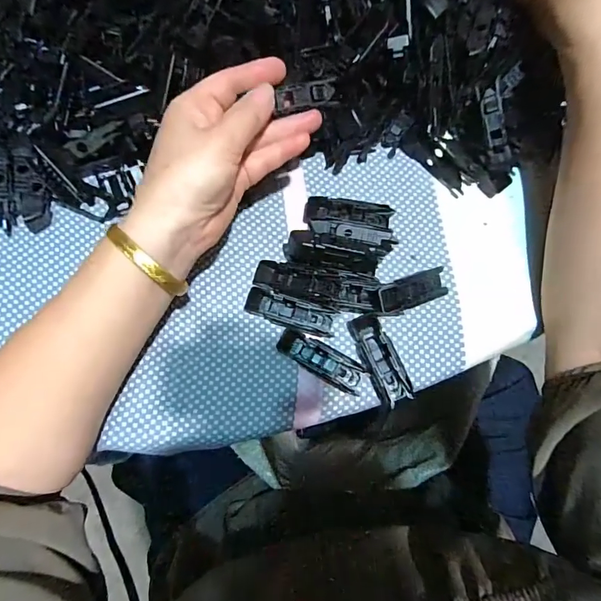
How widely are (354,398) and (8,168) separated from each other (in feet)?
1.011

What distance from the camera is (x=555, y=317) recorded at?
0.302m

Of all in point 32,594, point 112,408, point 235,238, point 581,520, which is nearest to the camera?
point 32,594

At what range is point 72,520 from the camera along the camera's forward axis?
236 millimetres

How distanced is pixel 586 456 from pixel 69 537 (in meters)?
0.313

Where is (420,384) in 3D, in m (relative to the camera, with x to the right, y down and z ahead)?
(0.089, 0.063, 0.296)

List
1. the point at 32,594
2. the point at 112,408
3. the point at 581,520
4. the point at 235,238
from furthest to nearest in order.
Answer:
the point at 235,238 > the point at 112,408 > the point at 581,520 > the point at 32,594

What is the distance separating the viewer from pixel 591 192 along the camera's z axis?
283 mm

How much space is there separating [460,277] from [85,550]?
1.039 ft

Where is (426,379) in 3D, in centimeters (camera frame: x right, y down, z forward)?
(9.4, 6.1, 29.7)

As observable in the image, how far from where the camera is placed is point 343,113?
1.043 ft

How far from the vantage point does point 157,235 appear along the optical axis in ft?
0.728

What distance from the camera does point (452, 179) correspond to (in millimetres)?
339

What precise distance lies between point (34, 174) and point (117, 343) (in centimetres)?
16.6

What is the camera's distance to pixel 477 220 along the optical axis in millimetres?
333

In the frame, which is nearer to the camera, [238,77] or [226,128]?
[226,128]

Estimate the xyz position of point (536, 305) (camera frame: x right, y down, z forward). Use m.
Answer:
(0.184, 0.006, 0.314)

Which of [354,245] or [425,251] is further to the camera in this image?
[425,251]

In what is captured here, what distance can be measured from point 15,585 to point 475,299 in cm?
33.4

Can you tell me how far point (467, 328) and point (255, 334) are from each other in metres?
0.161

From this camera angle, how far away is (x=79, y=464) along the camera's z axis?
0.848ft

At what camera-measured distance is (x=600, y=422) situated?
0.778 feet
